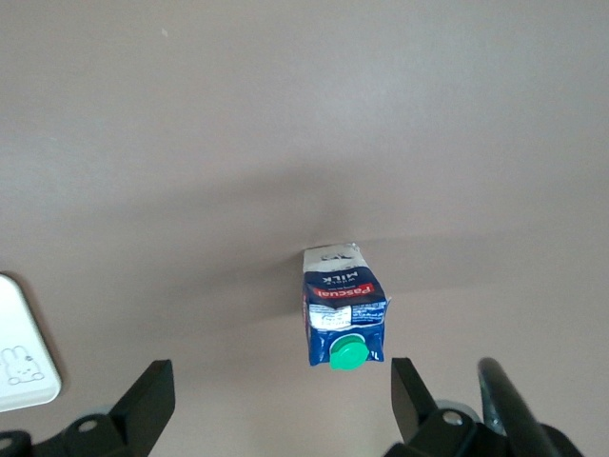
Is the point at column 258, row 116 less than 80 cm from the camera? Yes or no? Yes
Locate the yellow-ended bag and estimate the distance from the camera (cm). The camera can't see the yellow-ended bag from here.
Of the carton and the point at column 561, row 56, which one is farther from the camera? the point at column 561, row 56
